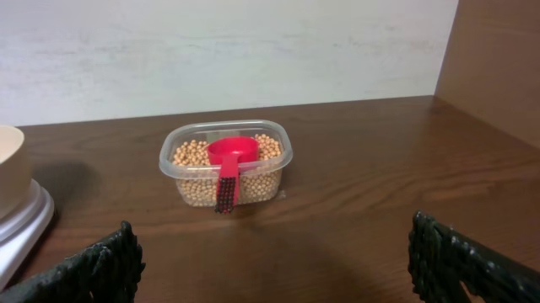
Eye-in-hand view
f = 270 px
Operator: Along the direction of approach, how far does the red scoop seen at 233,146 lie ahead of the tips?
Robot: About 26.2 cm
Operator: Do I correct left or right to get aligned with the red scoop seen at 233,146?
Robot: Left
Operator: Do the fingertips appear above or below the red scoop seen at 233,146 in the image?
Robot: Below
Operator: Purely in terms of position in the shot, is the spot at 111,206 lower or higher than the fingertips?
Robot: Higher
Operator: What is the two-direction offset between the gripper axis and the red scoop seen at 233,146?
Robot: 4.7 cm to the left; 7.5 cm down
